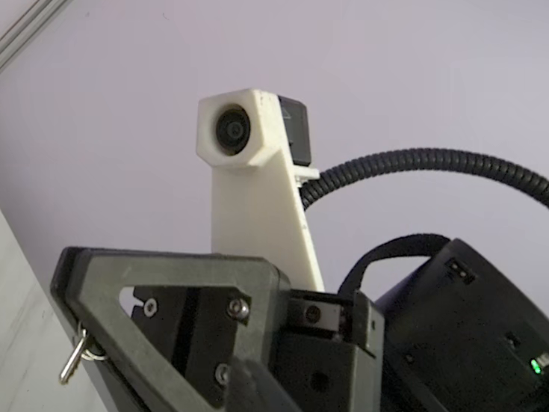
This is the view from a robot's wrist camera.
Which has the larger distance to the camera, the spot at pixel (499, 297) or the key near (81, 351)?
the spot at pixel (499, 297)
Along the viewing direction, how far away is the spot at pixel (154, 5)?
76.9 cm
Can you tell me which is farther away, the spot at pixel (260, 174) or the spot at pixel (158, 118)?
the spot at pixel (158, 118)
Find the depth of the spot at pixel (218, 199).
24.6 cm
